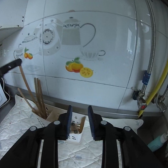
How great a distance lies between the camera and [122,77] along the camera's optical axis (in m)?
0.255

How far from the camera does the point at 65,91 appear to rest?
329mm

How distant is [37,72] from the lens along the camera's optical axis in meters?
0.316

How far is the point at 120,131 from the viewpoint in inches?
2.67

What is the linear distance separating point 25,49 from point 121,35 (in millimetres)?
391

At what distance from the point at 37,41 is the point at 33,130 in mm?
320

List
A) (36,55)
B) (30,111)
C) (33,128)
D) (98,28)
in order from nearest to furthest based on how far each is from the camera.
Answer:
1. (33,128)
2. (98,28)
3. (36,55)
4. (30,111)

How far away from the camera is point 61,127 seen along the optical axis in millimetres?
73

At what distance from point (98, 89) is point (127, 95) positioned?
0.120 meters

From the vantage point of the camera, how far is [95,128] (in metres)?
0.073

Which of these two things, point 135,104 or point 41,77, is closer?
point 135,104

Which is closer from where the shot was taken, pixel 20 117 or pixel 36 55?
pixel 36 55

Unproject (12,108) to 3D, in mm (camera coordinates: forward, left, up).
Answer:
(366, 499, -164)

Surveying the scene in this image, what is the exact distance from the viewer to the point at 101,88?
0.956 feet

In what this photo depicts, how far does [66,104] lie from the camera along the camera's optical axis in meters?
0.334

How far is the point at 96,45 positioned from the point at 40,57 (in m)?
0.221

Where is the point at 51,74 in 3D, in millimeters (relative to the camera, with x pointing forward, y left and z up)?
(305, 130, 39)
